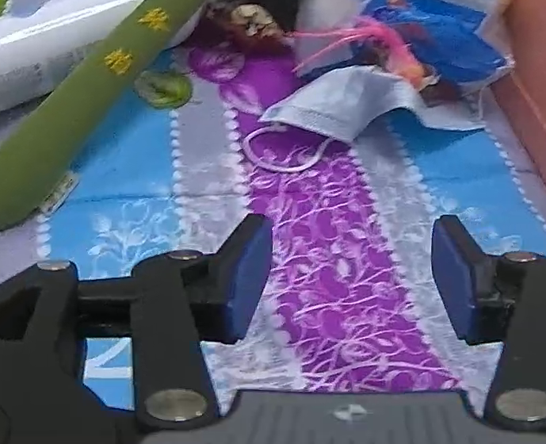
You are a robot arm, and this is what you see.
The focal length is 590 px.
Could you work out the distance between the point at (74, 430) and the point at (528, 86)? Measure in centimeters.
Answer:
43.5
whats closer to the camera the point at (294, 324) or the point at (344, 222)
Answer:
point at (294, 324)
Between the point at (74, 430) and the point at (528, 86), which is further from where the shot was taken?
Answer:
point at (528, 86)
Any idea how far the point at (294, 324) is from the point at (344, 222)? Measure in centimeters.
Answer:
7.9
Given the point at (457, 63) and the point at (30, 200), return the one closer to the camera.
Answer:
point at (30, 200)
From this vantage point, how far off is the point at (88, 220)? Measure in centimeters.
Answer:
33.0
